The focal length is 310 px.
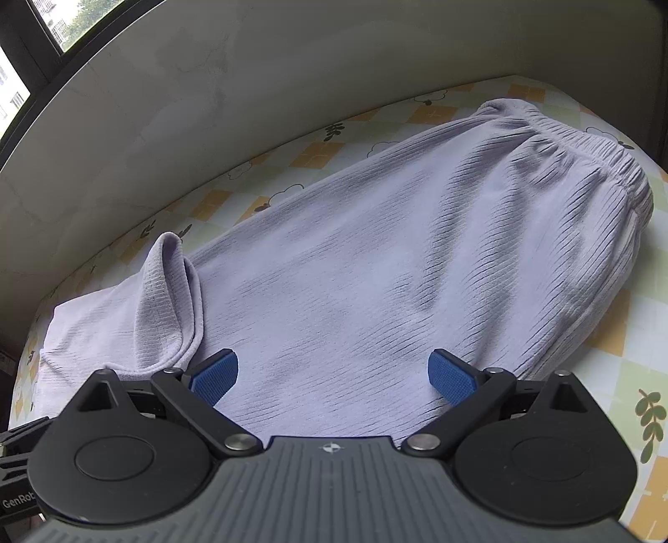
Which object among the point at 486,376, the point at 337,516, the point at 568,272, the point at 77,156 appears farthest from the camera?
the point at 77,156

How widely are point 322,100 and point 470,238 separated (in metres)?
0.289

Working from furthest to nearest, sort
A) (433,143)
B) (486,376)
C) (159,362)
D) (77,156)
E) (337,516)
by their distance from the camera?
1. (77,156)
2. (433,143)
3. (159,362)
4. (486,376)
5. (337,516)

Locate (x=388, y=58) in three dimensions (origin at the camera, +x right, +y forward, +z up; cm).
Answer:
(7.5, 32.5, 27.9)

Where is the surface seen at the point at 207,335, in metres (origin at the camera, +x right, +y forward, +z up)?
(-0.096, 0.233, -0.047)

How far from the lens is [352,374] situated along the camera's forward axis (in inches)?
6.92

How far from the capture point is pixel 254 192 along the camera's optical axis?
35.5 centimetres

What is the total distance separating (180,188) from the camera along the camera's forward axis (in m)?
0.426

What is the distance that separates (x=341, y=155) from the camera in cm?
33.7

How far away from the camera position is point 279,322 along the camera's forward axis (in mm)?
217

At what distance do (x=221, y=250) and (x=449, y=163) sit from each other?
21.5 centimetres

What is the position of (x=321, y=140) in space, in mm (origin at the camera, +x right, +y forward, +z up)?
(-10, 374, 172)

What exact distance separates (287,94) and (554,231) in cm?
34.1

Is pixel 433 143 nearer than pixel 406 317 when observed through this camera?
No

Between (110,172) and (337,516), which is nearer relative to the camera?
(337,516)

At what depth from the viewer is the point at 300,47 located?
301 millimetres

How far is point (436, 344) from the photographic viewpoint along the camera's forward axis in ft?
0.533

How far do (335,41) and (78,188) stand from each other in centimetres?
43.9

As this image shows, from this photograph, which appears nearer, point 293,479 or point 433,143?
point 293,479

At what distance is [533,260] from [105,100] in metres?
0.488

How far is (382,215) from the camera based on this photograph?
238 mm

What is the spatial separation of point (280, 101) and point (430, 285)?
1.024 feet

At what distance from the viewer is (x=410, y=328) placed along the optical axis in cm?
17.6
